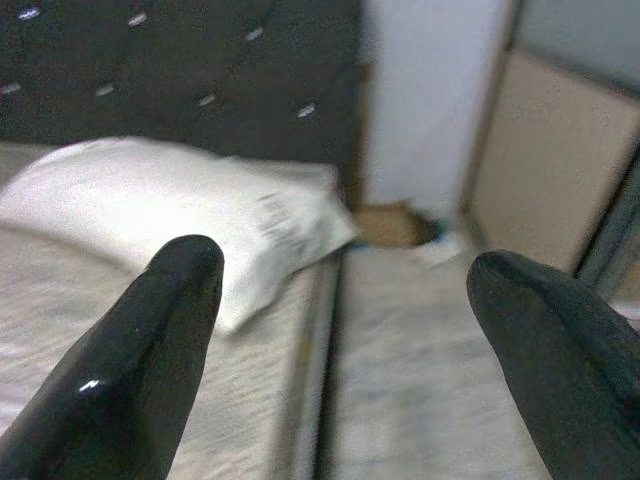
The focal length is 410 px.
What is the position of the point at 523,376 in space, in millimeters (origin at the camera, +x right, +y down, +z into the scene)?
(40, 28, 82)

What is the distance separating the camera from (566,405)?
0.07 metres

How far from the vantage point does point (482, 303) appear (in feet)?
0.32

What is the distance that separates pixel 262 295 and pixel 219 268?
0.53m

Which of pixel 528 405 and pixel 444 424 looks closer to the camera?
pixel 528 405

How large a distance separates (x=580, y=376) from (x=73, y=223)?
78.8 cm

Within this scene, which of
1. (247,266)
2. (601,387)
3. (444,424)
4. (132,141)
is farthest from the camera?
(444,424)

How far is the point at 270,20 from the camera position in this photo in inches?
39.54

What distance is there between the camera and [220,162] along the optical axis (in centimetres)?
78.5

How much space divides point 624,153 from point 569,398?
2.919ft

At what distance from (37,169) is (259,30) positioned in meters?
0.60

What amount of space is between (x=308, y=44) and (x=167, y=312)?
1083 mm

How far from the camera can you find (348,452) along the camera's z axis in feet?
2.88

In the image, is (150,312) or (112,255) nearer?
(150,312)

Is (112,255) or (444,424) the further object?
(444,424)

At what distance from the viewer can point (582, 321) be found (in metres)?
0.07

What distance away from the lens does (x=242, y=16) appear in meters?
1.00

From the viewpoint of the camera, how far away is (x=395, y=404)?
985 millimetres

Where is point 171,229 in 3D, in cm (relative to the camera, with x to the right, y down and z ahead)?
(-22.7, -1.2, 60.9)

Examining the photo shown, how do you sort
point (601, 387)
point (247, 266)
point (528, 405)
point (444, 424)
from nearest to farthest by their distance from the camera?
point (601, 387)
point (528, 405)
point (247, 266)
point (444, 424)

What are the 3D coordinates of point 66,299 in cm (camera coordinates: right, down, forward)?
(-41.2, 9.9, 65.0)

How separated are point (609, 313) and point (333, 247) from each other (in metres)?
0.75

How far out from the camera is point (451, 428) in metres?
0.94
